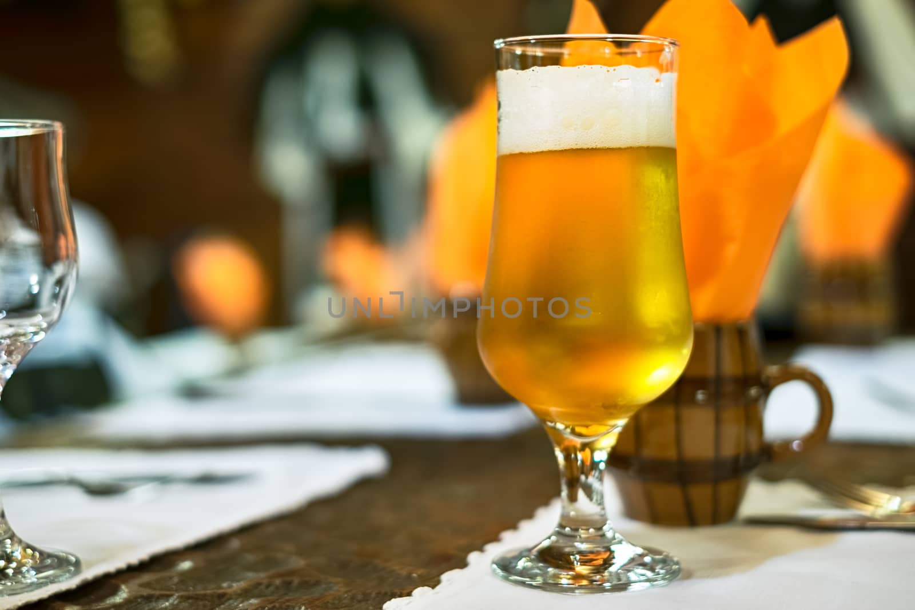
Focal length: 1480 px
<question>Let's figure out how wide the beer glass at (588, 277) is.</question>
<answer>68 mm.</answer>
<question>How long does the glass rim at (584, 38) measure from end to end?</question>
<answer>63 mm.</answer>
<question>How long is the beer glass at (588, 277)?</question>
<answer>192 mm.</answer>
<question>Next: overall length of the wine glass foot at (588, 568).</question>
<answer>63 mm.</answer>
